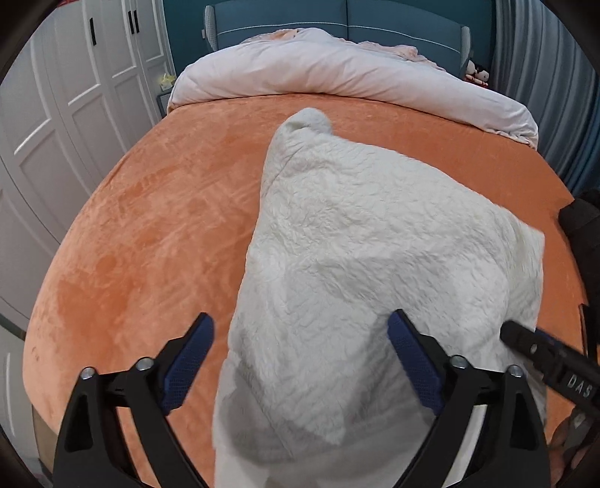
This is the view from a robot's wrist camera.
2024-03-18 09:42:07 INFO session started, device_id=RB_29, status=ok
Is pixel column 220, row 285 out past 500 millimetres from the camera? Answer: no
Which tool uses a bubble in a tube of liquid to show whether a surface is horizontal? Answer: A spirit level uses a bubble to show whether a surface is horizontal.
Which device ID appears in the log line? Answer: RB_29
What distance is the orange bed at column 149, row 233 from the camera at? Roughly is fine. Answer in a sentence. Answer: The camera is 315 millimetres from the orange bed at column 149, row 233.
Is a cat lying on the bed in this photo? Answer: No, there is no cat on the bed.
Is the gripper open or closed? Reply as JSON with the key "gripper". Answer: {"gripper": "open"}
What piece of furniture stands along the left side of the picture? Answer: It is a white wardrobe with panelled doors.
